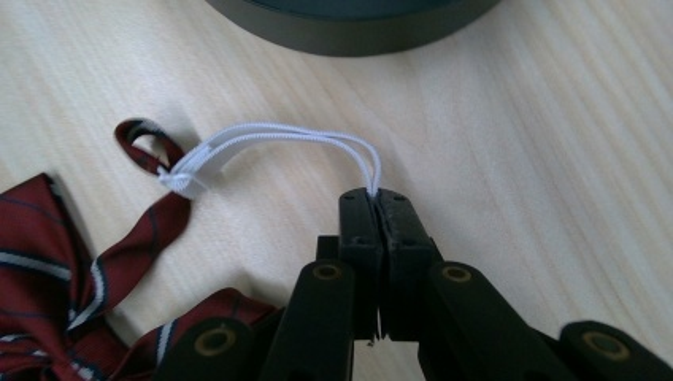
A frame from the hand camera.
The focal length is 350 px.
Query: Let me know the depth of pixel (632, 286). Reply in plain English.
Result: Approximately 0.121 metres.
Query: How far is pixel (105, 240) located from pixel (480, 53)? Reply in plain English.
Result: Estimated: 0.148 metres.
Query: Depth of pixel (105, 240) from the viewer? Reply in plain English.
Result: Maybe 0.123 metres.
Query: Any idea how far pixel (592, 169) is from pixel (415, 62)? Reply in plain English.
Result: Close to 0.073 metres.
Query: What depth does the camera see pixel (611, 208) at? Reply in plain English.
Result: Maybe 0.120 metres.
